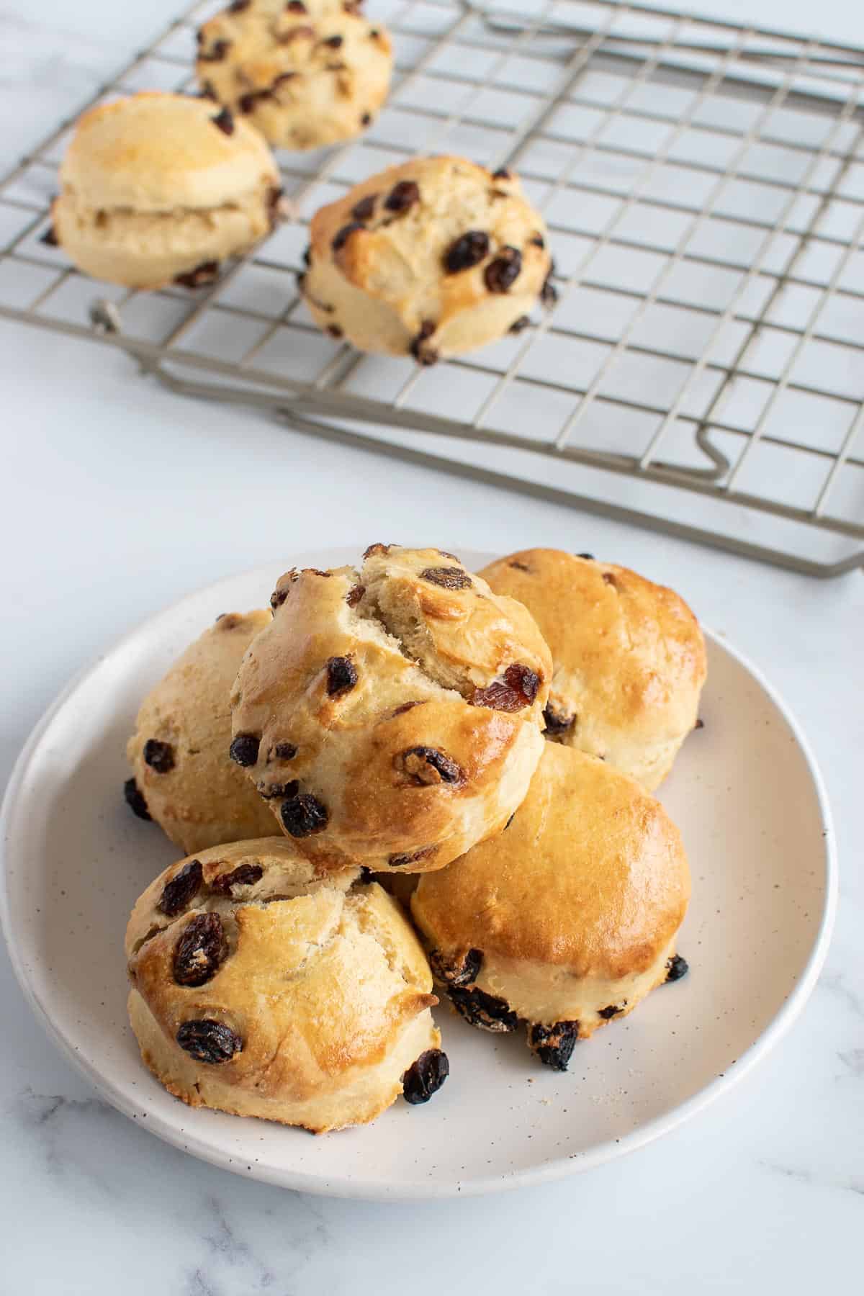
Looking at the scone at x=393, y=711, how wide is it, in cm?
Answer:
6.6
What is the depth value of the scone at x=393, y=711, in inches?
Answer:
15.5
